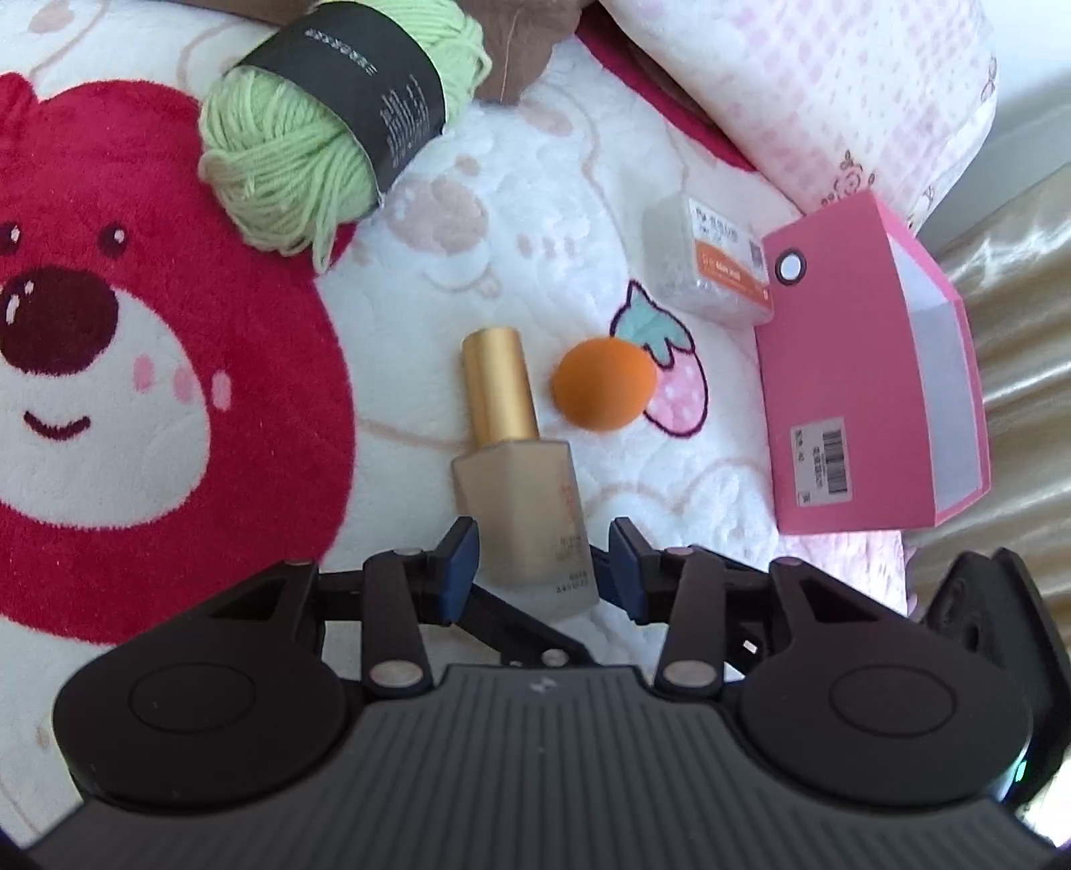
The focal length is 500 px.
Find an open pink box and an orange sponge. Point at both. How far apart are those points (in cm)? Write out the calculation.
Open pink box: at (850, 375), depth: about 24.8 cm
Orange sponge: at (602, 381), depth: about 19.6 cm
Gap across the image: about 15.5 cm
Depth gap = 24.8 - 19.6 = 5.2 cm
Distance = sqrt(gap across the image^2 + depth gap^2) = sqrt(15.5^2 + 5.2^2) = 16.3 cm
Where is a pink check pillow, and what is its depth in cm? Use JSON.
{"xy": [804, 85], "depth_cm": 27.0}
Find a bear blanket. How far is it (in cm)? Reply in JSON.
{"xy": [132, 401], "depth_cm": 12.0}
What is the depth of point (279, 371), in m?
0.153
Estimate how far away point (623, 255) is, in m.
0.251
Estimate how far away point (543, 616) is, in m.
0.153
